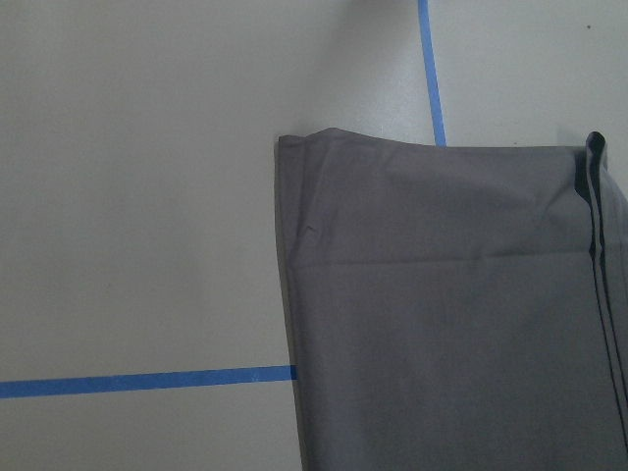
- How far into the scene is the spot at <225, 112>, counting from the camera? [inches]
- Looks like 14.5 inches.
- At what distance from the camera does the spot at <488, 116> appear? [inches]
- About 16.4 inches.
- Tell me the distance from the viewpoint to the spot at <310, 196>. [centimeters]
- Roughly 36.0 centimeters from the viewpoint.
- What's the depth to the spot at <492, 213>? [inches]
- Approximately 15.3 inches.
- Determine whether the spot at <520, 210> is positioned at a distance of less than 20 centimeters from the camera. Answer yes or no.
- No
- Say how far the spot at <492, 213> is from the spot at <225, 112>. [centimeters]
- Roughly 23.8 centimeters in a straight line.
